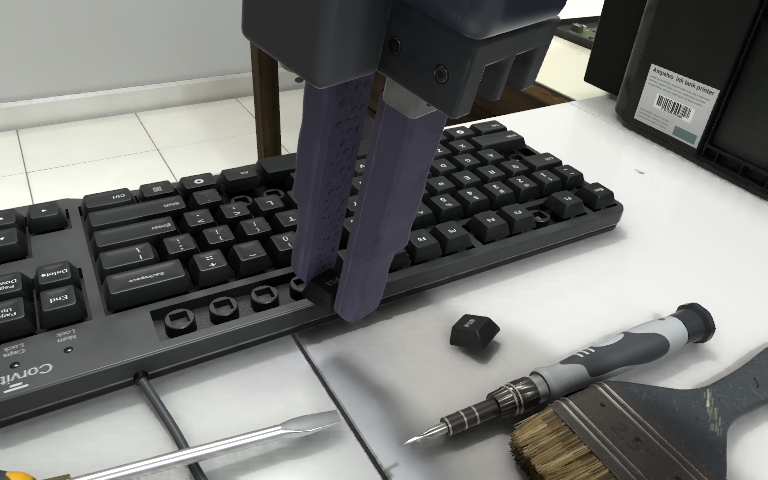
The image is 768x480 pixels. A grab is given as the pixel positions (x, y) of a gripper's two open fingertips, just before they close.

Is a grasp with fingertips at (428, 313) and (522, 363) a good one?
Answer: Yes

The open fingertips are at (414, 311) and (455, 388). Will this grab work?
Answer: No

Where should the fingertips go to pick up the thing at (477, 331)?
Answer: [[435, 318], [512, 358]]

